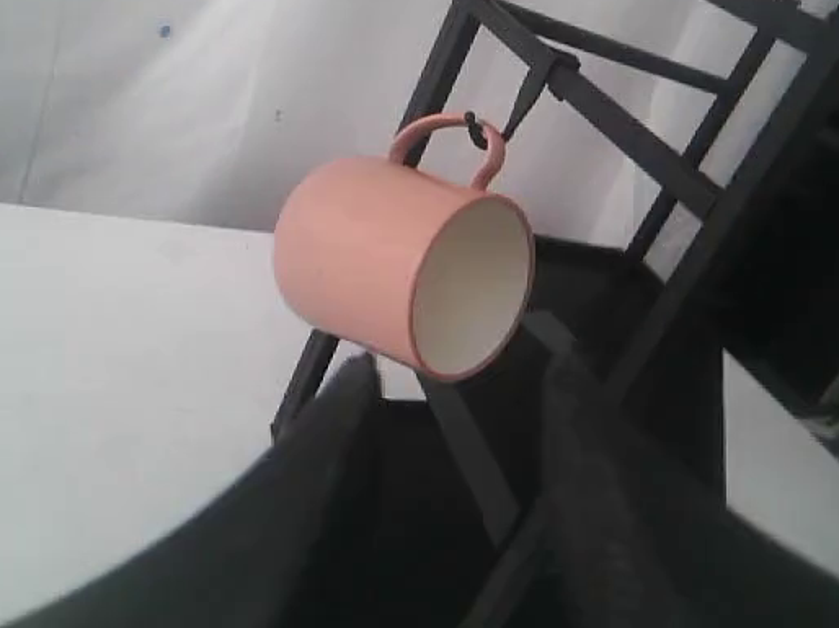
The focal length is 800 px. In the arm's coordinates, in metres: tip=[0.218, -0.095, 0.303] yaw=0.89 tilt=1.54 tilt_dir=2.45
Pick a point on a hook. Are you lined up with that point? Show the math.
Hook: at (475, 124)
Spot straight below the gripper: below the picture
Error right in the picture ≈ 0.018 m
Error up in the picture ≈ 0.237 m
Picture right, in the arm's axes = (cos(yaw), sin(yaw)) = (cos(0.89), sin(0.89)) = (0.629, 0.777)
Picture up, in the arm's axes = (-sin(yaw), cos(yaw)) = (-0.777, 0.629)
Move = error right * picture right + error up * picture up = 0.018 * (0.629, 0.777) + 0.237 * (-0.777, 0.629) = (-0.173, 0.163) m
New position = tip + move = (0.218, -0.095) + (-0.173, 0.163) = (0.045, 0.068) m
Distance to move = sqrt((-0.173)^2 + 0.163^2) = 0.238 m
Lined up (within 0.02 m)? 0.238 >= 0.02, so no
